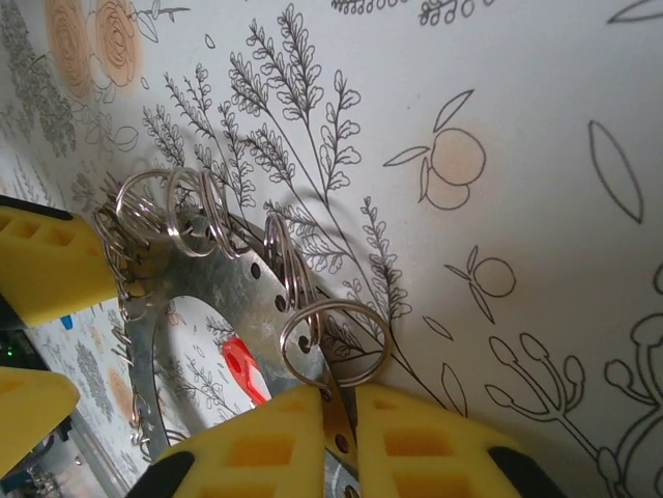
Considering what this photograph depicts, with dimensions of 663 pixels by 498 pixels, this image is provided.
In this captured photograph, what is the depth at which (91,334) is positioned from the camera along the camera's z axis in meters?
0.250

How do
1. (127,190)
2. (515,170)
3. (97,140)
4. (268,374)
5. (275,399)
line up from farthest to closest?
(97,140) > (127,190) > (268,374) > (275,399) > (515,170)

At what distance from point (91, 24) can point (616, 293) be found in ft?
0.545

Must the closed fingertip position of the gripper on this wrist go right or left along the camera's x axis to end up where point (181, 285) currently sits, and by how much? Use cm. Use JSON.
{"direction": "left", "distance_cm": 5.3}

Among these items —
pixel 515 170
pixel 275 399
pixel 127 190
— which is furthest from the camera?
pixel 127 190

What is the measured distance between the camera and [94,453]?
0.364 m

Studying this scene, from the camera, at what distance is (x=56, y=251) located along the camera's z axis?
0.159 m

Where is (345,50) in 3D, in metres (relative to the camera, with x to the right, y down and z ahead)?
(0.002, -0.036, 0.073)

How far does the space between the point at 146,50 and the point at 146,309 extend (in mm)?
96

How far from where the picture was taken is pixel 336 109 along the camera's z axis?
78mm

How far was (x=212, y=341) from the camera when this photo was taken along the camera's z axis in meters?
0.141

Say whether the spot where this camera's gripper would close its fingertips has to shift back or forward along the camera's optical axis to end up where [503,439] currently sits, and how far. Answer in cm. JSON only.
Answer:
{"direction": "back", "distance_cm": 2.8}

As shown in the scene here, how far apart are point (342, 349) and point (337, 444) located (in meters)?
0.024

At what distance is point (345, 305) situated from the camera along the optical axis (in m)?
0.088

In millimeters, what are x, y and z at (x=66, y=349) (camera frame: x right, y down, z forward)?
(-212, 79, 317)

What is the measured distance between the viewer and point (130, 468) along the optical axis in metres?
0.287

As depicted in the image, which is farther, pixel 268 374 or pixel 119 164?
pixel 119 164

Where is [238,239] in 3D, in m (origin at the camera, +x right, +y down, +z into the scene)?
(-0.026, -0.003, 0.110)

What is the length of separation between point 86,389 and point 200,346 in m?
0.226

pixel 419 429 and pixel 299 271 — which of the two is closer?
pixel 419 429

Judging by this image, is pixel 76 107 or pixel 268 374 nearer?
pixel 268 374

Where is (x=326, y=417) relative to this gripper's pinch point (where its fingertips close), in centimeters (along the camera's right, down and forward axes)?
(-0.3, 0.5, 0.3)

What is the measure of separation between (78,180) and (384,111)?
6.83 inches

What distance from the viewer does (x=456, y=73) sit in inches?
2.40

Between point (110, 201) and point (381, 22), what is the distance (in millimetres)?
143

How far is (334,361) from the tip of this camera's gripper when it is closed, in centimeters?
1.0

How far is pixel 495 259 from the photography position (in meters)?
0.065
